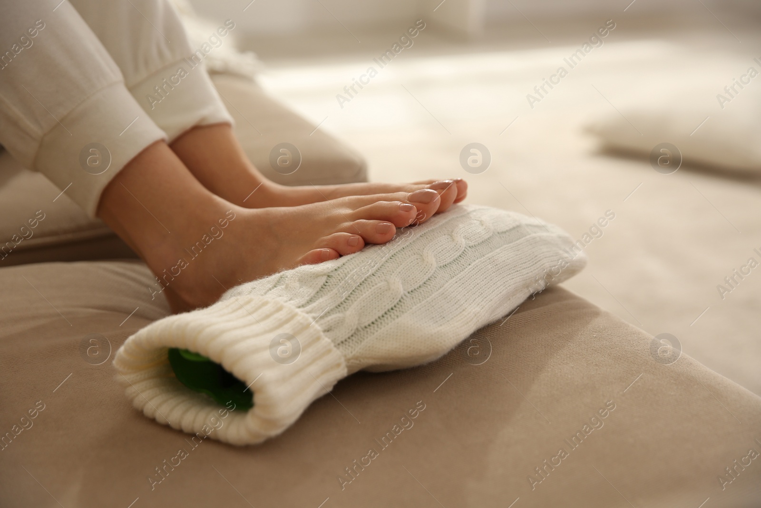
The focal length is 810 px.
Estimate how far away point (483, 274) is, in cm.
48.7
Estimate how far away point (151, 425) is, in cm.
42.1
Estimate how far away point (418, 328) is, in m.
0.44
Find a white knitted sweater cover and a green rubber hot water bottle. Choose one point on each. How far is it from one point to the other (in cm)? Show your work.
White knitted sweater cover: pixel (346, 319), depth ≈ 44.1 cm
Green rubber hot water bottle: pixel (209, 378), depth ≈ 42.5 cm
Offset across the image ≈ 7.8 cm
Depth offset = 44.1 - 42.5 = 1.6 cm
Total distance = sqrt(offset across the image^2 + depth offset^2) = sqrt(7.8^2 + 1.6^2) = 8.0 cm
